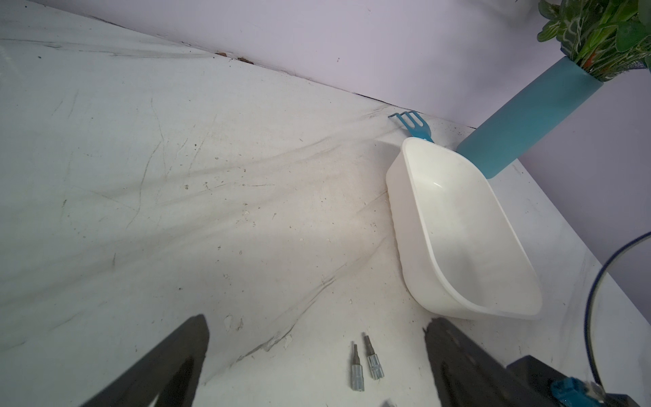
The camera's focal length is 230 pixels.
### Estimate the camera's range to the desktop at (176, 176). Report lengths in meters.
0.257 metres

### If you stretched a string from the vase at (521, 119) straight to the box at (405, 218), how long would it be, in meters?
0.325 metres

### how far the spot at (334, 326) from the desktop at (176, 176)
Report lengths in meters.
0.227 metres

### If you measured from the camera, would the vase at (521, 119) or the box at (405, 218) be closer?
The box

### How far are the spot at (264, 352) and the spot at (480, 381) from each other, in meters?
0.176 metres

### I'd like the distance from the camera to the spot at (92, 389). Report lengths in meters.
0.153 metres

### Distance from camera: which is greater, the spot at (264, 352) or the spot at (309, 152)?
The spot at (309, 152)

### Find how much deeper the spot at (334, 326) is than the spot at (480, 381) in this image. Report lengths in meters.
0.160 metres

